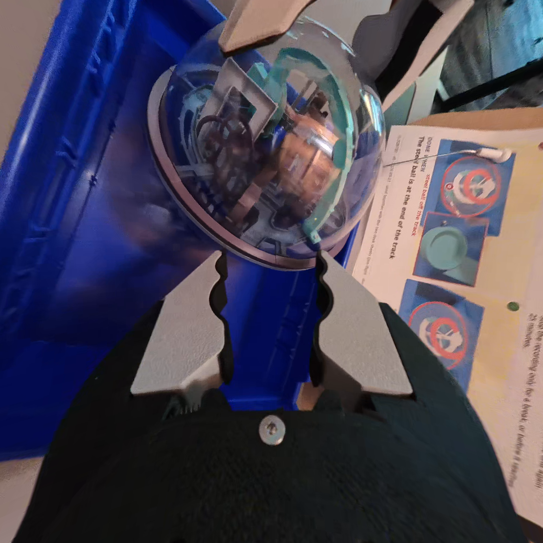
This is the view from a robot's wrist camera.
[request] Estimate how far the spot at pixel 528,211 lies from the spot at pixel 43,191 in the physical scene.
[reply] 32.0 cm
[request] Estimate how far the spot at pixel 261,274 lies from the spot at pixel 315,49 in the physical scene.
[reply] 20.2 cm
[request] Estimate how far the spot at pixel 372,153 lies from the spot at pixel 80,203 in the physical scene.
[reply] 20.9 cm
